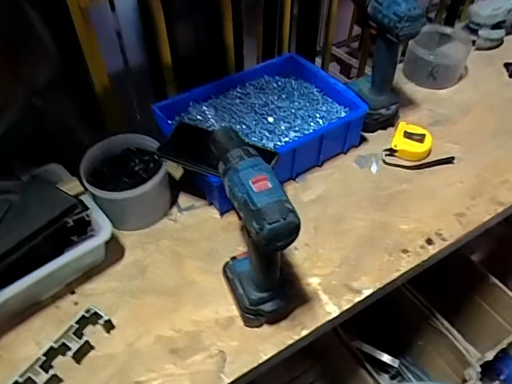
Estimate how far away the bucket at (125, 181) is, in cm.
64.9
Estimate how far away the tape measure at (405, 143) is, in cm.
73.6
